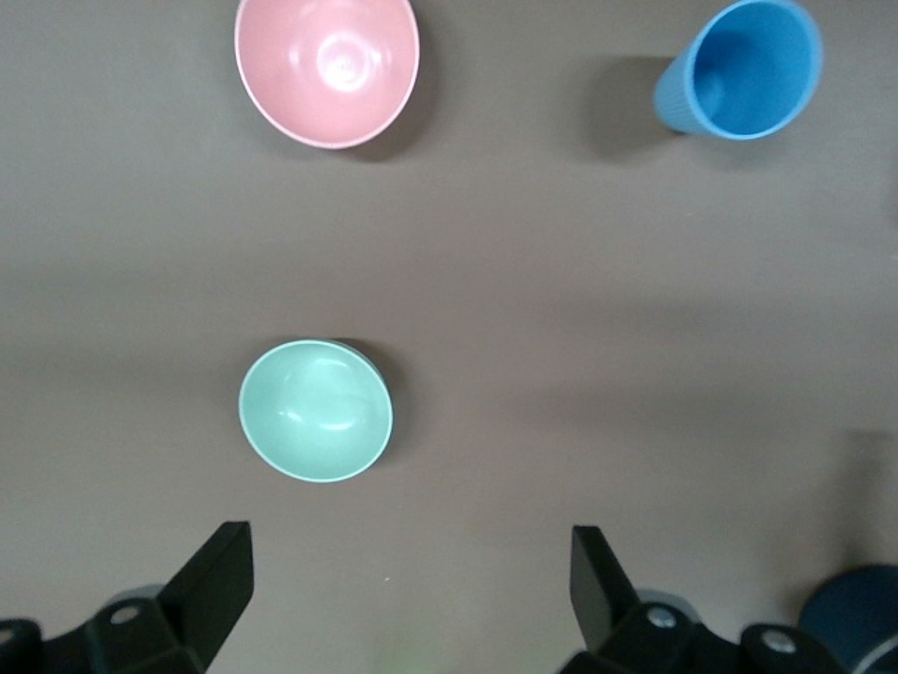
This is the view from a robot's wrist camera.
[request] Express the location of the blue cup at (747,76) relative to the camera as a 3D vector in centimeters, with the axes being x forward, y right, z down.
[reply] (40.6, 22.3, -19.8)
